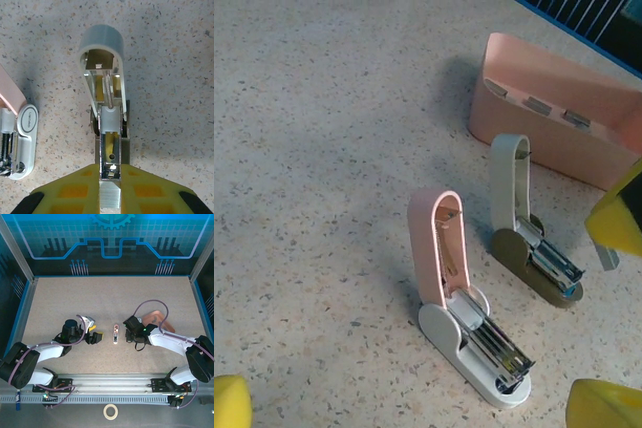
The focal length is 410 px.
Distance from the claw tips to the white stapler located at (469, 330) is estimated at 11 centimeters.
